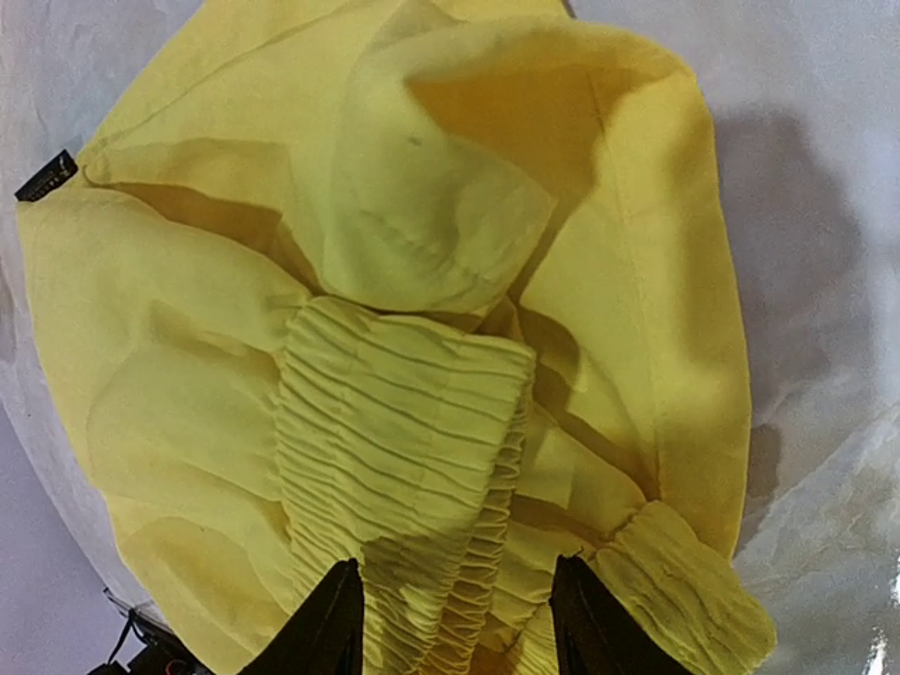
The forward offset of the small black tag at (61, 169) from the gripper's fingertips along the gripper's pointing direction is 12.7 centimetres.
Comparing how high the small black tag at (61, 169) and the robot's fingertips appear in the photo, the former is higher.
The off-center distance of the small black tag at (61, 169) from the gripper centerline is 19.1 centimetres to the left.
